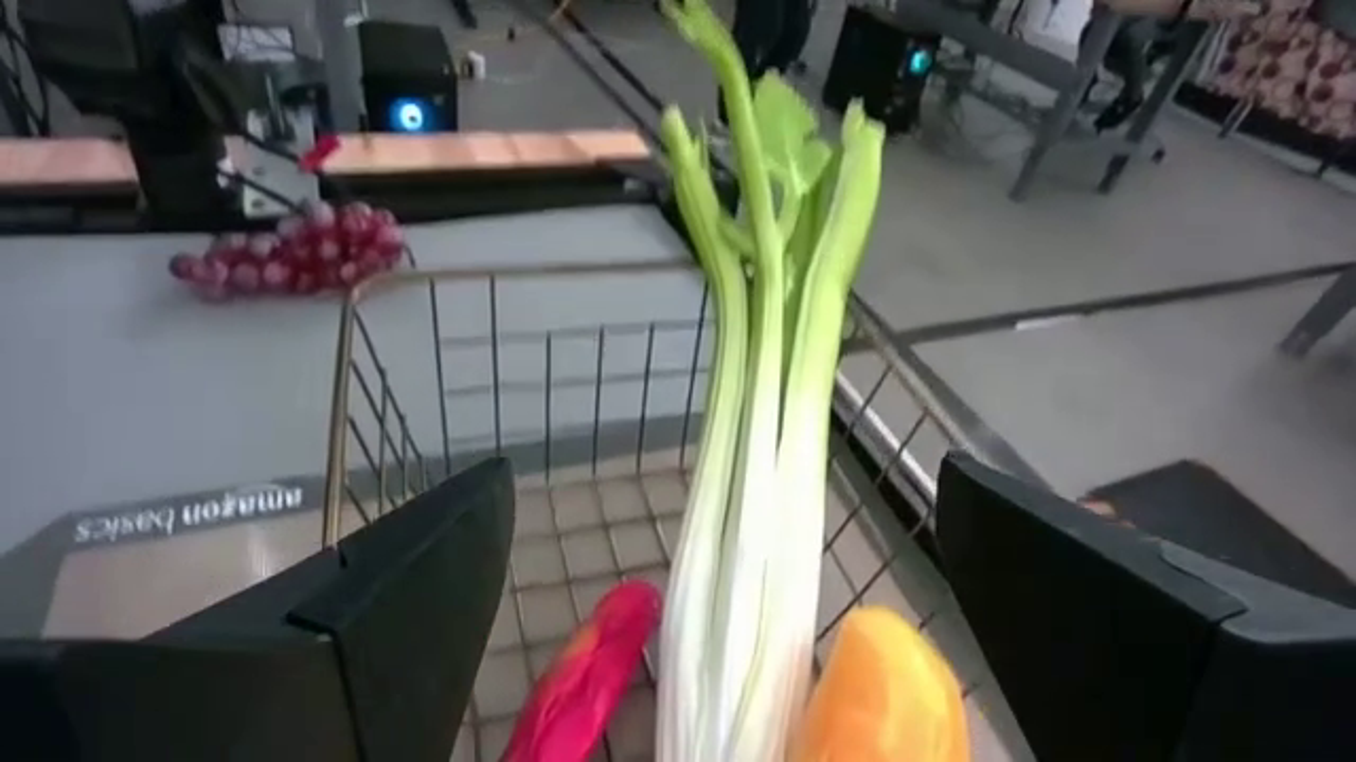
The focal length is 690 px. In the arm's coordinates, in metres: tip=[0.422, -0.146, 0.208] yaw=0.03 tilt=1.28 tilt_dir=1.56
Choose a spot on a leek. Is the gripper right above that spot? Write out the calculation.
Leek: at (755, 424)
Spot straight below the gripper: below the picture
Gap right in the picture ≈ 0.037 m
Gap up in the picture ≈ 0.138 m
Picture right, in the arm's axes = (cos(yaw), sin(yaw)) = (cos(0.03), sin(0.03)) = (1.000, 0.030)
Picture up, in the arm's axes = (-sin(yaw), cos(yaw)) = (-0.030, 1.000)
Move = gap right × picture right + gap up × picture up = 0.037 × (1.000, 0.030) + 0.138 × (-0.030, 1.000) = (0.033, 0.139) m
New position = tip + move = (0.422, -0.146) + (0.033, 0.139) = (0.455, -0.007) m
Length of the move = √(0.033² + 0.139²) = 0.143 m
Lined up (within 0.02 m)? 0.143 ≥ 0.02, so no
